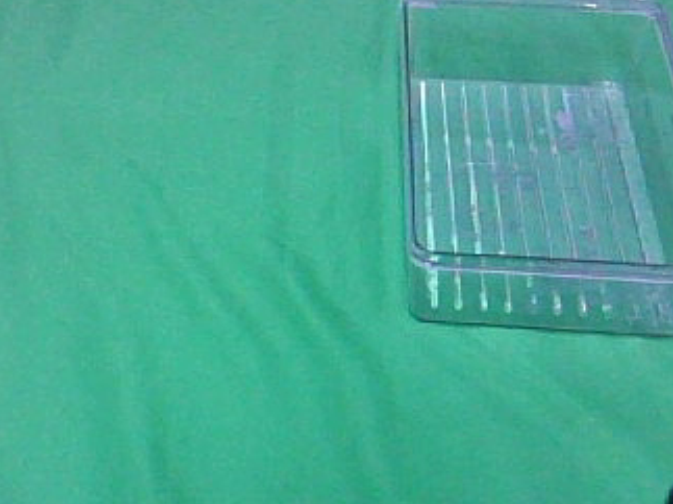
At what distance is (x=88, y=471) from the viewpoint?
39.8 cm

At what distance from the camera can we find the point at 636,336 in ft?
1.53

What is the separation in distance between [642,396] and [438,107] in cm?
19.8

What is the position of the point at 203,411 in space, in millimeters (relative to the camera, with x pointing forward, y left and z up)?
(421, 55, -66)

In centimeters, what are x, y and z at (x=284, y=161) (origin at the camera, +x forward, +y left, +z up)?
(52.7, 2.7, 4.6)

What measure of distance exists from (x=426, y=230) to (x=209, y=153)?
0.12 metres

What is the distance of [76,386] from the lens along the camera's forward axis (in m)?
0.42

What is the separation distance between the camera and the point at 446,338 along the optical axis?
17.98 inches

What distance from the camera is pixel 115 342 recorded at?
0.44 meters

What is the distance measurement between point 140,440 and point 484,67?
0.29 metres

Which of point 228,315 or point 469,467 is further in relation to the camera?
point 228,315

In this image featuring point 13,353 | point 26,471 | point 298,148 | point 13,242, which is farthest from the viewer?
point 298,148

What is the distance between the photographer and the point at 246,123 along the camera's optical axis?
0.55 metres

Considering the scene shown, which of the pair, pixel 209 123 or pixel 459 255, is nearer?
pixel 459 255

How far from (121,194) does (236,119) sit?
8.0 centimetres

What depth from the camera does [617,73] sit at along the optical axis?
57.9 cm

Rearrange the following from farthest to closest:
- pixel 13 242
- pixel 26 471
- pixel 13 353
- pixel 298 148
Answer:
pixel 298 148 > pixel 13 242 > pixel 13 353 > pixel 26 471

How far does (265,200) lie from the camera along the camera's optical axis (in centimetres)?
50.7

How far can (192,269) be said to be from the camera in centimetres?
47.3

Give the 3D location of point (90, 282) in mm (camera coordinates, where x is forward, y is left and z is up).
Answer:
(464, 113, -14)

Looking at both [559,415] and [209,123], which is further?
[209,123]

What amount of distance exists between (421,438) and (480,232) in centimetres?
12.3

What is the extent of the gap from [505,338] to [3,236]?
9.34 inches
